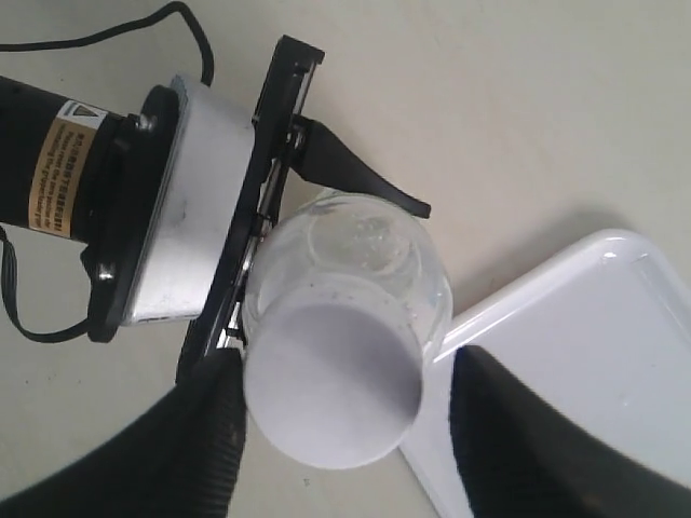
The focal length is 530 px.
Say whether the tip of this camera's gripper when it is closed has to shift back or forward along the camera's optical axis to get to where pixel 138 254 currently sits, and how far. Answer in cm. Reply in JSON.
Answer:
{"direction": "forward", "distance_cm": 3.0}

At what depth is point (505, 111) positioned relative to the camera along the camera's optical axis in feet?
1.132

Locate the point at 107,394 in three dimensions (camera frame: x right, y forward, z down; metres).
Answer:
(-0.148, 0.337, 0.099)

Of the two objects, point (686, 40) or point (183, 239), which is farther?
point (686, 40)

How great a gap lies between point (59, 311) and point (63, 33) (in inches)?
7.36

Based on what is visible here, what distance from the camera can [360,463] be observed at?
4.37 inches

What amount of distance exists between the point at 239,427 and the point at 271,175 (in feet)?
0.418

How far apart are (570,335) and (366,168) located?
0.183 meters

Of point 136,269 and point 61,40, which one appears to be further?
point 61,40

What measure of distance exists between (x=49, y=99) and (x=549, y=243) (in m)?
0.279

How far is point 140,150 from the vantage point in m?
0.148

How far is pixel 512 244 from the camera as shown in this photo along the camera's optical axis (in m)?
0.336

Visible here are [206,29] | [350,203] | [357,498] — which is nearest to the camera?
[350,203]

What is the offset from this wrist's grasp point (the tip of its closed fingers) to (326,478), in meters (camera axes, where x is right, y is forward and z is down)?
(-0.012, 0.203, 0.112)

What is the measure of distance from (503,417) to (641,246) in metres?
0.287

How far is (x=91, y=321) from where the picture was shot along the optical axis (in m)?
0.156

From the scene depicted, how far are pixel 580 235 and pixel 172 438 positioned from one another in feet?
1.013

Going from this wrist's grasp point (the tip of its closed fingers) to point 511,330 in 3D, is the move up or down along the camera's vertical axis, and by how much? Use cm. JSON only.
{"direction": "down", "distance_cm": 2.4}

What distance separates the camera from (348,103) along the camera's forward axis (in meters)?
0.351

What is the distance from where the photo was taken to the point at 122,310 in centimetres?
15.2

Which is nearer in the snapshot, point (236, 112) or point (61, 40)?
point (236, 112)

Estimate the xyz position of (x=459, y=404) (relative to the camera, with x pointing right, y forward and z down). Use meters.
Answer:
(0.024, 0.112, 0.035)

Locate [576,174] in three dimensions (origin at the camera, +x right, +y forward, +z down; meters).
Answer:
(0.147, 0.339, -0.039)

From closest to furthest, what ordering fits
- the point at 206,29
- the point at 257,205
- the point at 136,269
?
the point at 136,269 < the point at 257,205 < the point at 206,29

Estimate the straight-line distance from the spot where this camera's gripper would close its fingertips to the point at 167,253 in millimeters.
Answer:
66

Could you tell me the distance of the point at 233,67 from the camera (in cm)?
35.7

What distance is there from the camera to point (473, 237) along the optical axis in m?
0.337
